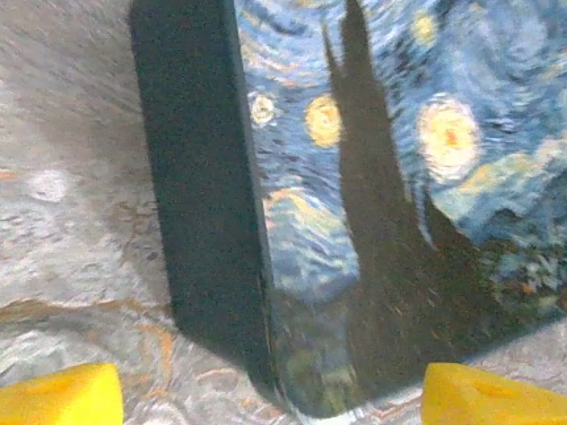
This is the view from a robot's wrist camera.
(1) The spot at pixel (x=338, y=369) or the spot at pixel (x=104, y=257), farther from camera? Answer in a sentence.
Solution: Looking at the spot at pixel (x=338, y=369) and the spot at pixel (x=104, y=257), the one further back is the spot at pixel (x=104, y=257).
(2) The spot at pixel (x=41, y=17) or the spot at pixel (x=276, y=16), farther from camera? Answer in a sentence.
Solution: Looking at the spot at pixel (x=41, y=17) and the spot at pixel (x=276, y=16), the one further back is the spot at pixel (x=41, y=17).
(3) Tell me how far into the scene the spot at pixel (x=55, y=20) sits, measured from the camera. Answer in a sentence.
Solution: The spot at pixel (x=55, y=20) lies at roughly 15.6 cm from the camera.
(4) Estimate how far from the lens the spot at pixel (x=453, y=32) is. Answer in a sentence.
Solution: From the viewpoint of this photo, the spot at pixel (x=453, y=32) is 13.7 cm away.
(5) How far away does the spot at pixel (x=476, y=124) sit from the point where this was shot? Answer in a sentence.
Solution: The spot at pixel (x=476, y=124) appears at a camera distance of 14.2 cm.
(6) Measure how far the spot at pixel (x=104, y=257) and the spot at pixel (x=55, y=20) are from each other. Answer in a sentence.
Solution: A string stretched from the spot at pixel (x=104, y=257) to the spot at pixel (x=55, y=20) would measure 7.6 cm.
